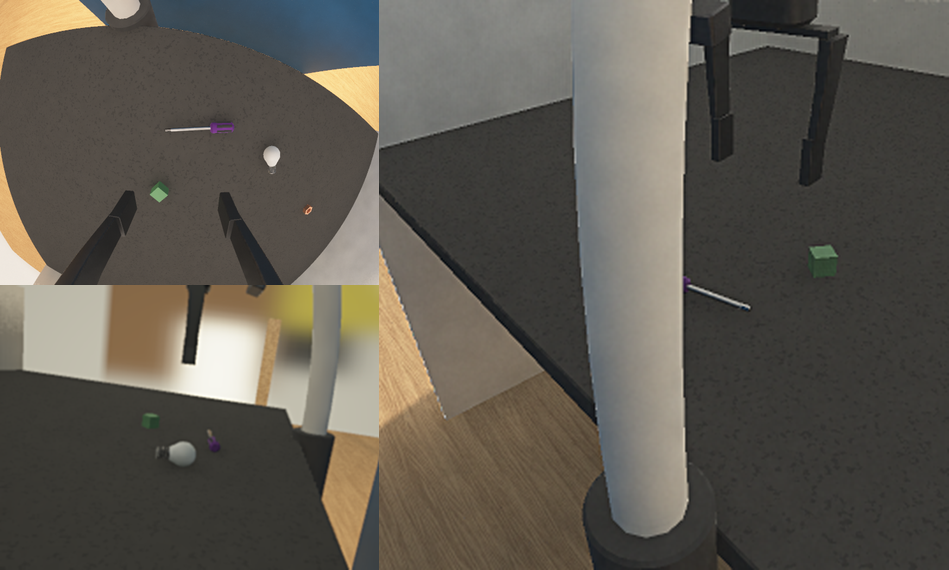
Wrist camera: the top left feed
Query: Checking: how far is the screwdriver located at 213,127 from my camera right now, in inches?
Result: Roughly 10.0 inches
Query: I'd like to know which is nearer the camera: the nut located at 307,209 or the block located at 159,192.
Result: The block
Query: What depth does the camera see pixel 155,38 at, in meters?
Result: Roughly 0.228 meters
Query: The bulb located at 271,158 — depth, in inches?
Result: Roughly 10.1 inches
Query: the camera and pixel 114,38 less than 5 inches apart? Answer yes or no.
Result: No
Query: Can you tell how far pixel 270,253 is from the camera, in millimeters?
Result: Roughly 382 millimeters
